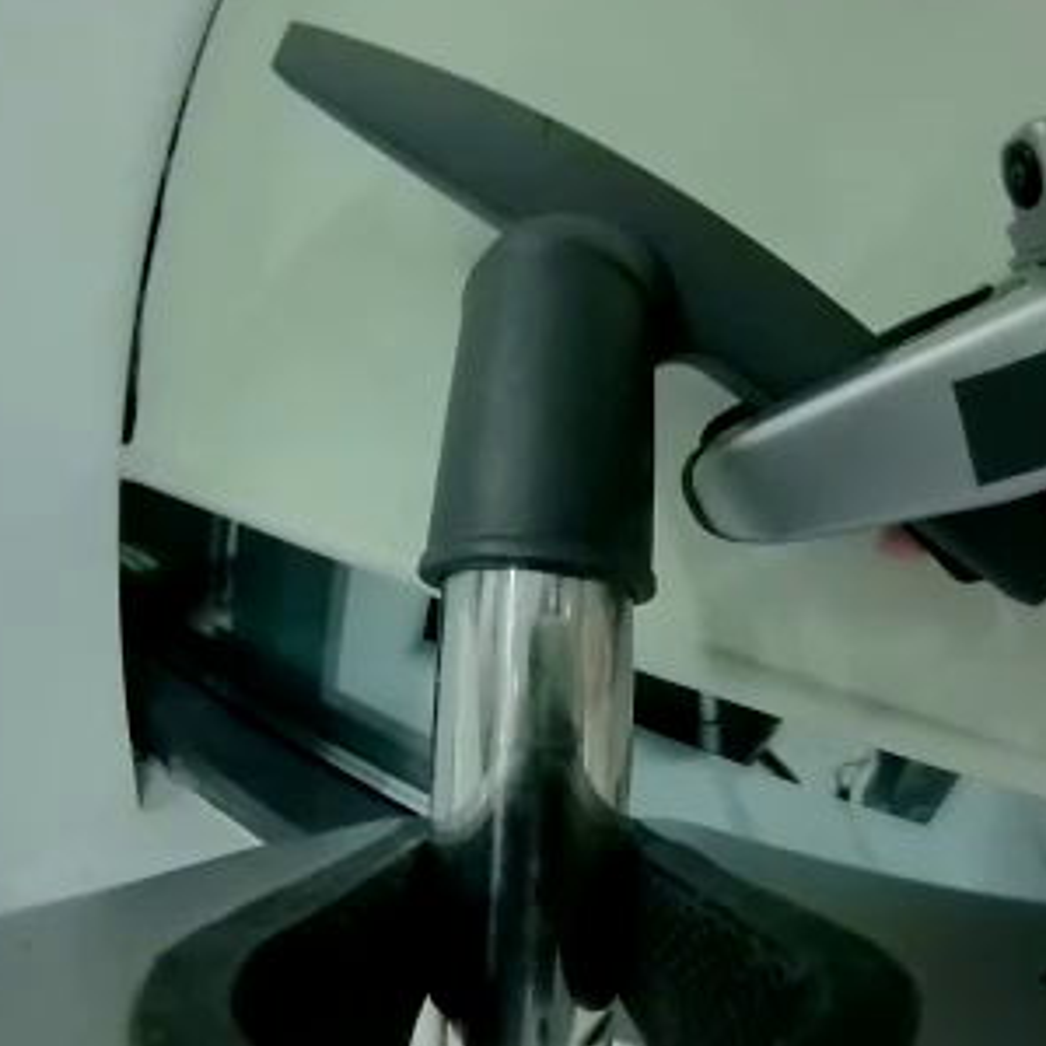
required jaw opening for the neck socket - 0.037 metres
the wand at (529, 834) to the neck socket at (564, 397) straight line - 0.072 metres
the wand distance to camera - 0.079 metres
